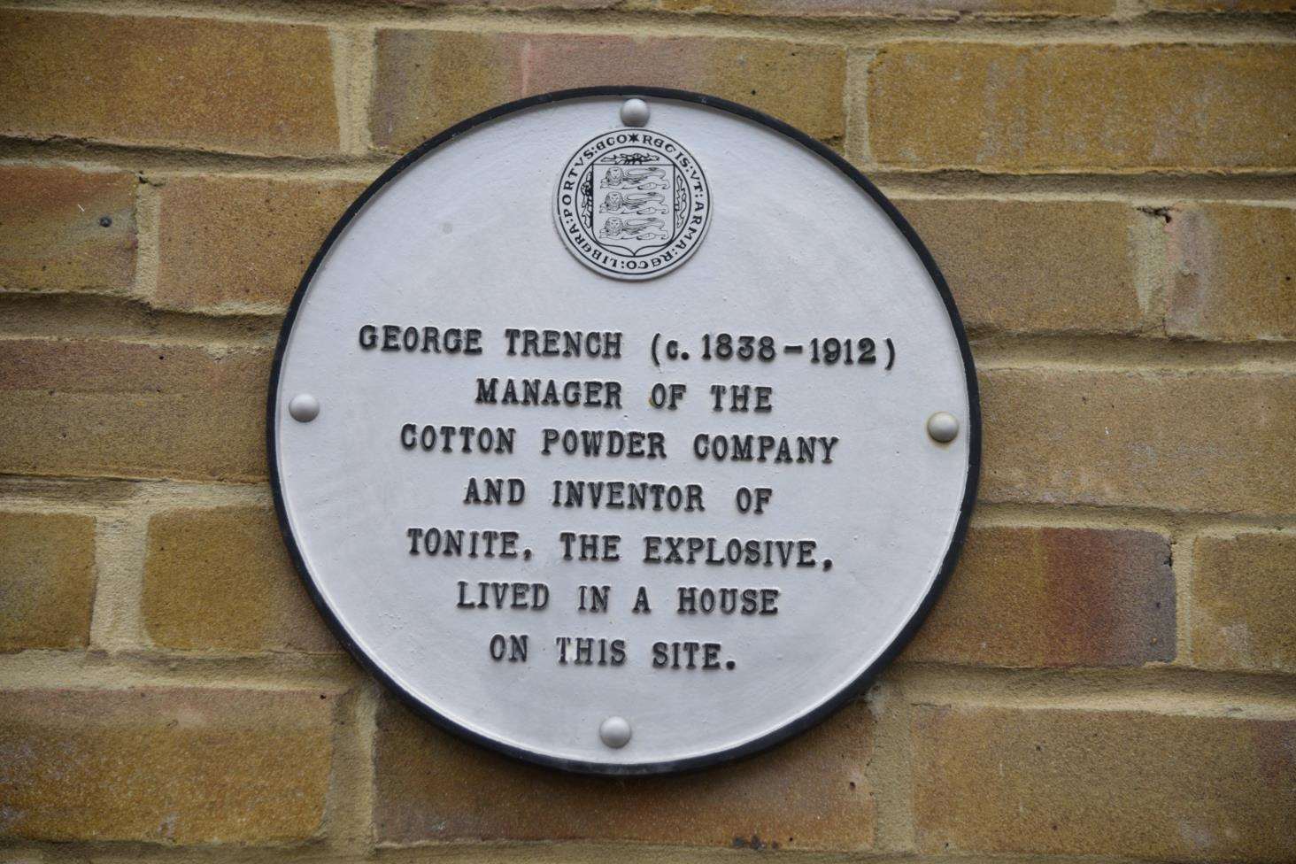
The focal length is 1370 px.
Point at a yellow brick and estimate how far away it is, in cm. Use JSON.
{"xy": [626, 807], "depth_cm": 59.5}
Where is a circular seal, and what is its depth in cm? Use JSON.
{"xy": [633, 204], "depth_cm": 61.0}
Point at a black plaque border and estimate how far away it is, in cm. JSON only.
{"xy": [805, 718], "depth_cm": 58.3}
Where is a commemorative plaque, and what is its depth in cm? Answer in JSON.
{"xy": [625, 430], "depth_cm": 60.0}
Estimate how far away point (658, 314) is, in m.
0.606
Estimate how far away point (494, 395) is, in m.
0.602
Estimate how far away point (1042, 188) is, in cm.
62.6
